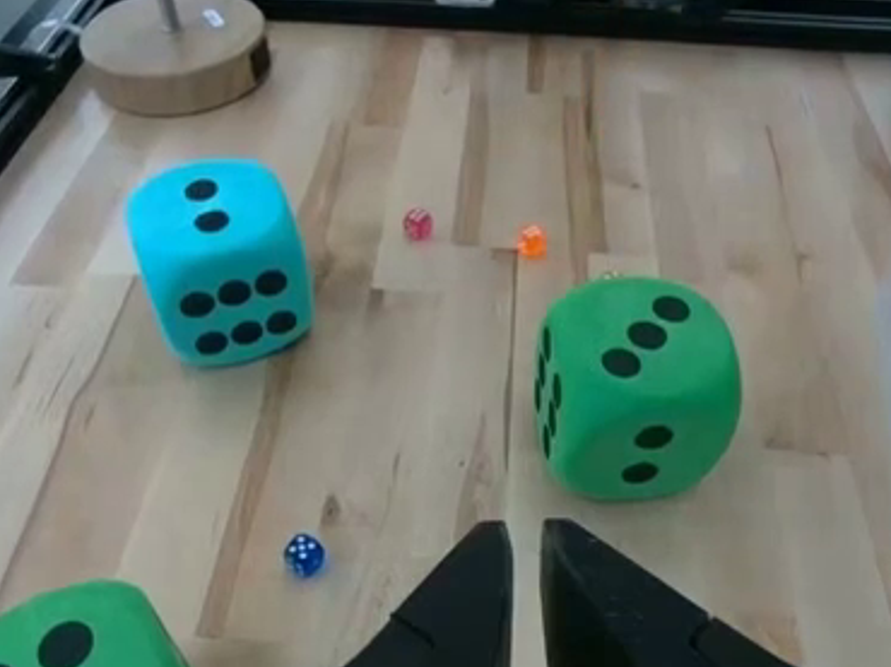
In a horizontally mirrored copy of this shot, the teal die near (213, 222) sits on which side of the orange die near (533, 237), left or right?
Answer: Right
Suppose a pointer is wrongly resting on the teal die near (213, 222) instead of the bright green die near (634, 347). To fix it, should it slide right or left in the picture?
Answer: Right
